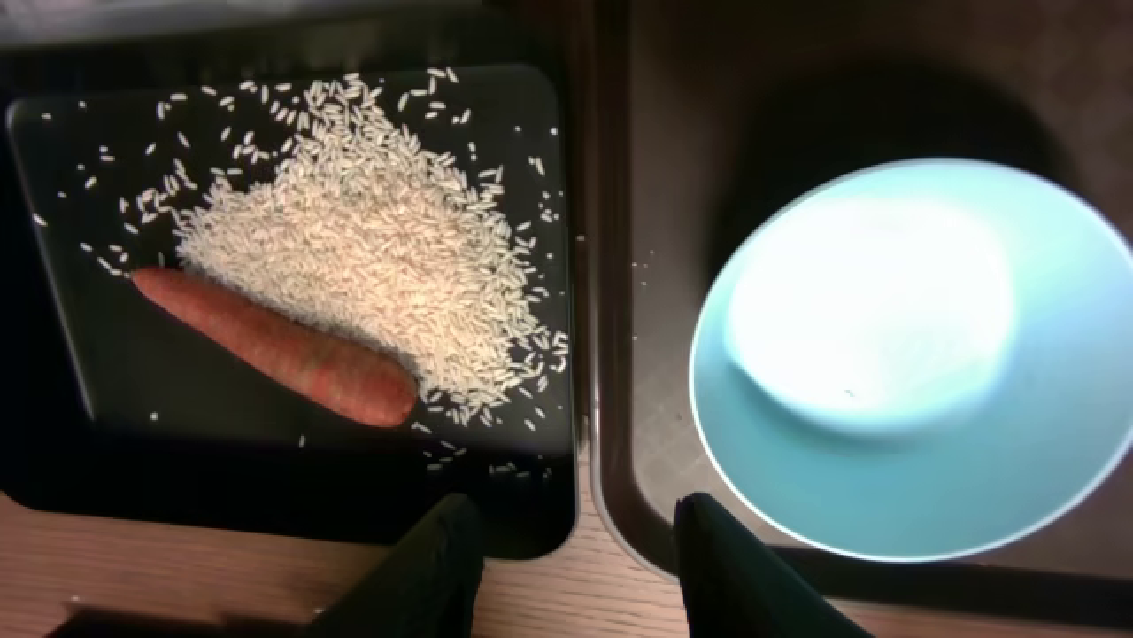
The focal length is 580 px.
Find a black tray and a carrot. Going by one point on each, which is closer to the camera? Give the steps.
Black tray: at (206, 466), depth: about 27.7 cm
Carrot: at (347, 378), depth: about 22.1 cm
Comparison: 22.1 < 27.7
Closer: carrot
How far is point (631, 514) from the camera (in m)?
0.234
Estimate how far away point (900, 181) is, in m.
0.163
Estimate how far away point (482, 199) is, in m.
0.217
